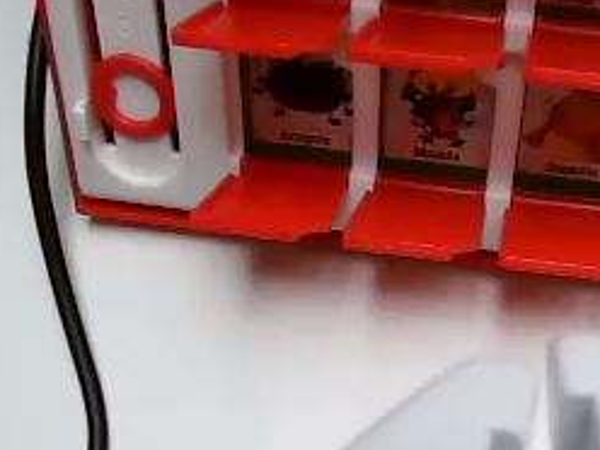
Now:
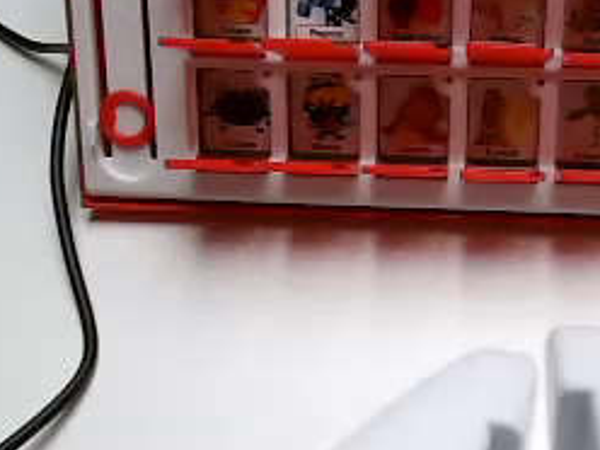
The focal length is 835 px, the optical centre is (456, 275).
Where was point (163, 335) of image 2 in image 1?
[196, 430]
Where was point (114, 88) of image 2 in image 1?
[110, 48]
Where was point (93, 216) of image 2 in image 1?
[91, 221]
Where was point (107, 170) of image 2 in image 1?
[107, 166]
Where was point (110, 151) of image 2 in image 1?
[110, 137]
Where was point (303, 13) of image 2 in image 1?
out of view
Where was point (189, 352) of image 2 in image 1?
out of view
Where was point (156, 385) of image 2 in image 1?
out of view
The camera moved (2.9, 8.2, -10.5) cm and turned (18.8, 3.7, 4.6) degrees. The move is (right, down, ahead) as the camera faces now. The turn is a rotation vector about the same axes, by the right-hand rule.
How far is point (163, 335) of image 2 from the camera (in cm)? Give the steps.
Same point in image 1: (196, 430)
Lens distortion: small
With the camera's turn undone = (196, 430) rotated by (-18.8, -3.7, -4.6) degrees = (123, 780)
Shift in y = 780 - 335 = 445 px
Pixels from centre = 780 - 275 = 505 px
Depth = (focal length * move down - pixels from centre * move ahead) / shift = (835 * 8.2 - 505 * (-10.5)) / 445 = (6847 - (-5302.5)) / 445 = 12149.5 / 445 = 27.3 cm
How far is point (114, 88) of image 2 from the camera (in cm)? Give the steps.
Same point in image 1: (110, 48)
Lens distortion: small
With the camera's turn undone = (110, 48) rotated by (-18.8, -3.7, -4.6) degrees = (49, 355)
Shift in y = 355 - 88 = 267 px
Pixels from centre = 355 - 275 = 80 px
Depth = (focal length * move down - pixels from centre * move ahead) / shift = (835 * 8.2 - 80 * (-10.5)) / 267 = (6847 - (-840)) / 267 = 7687 / 267 = 28.8 cm
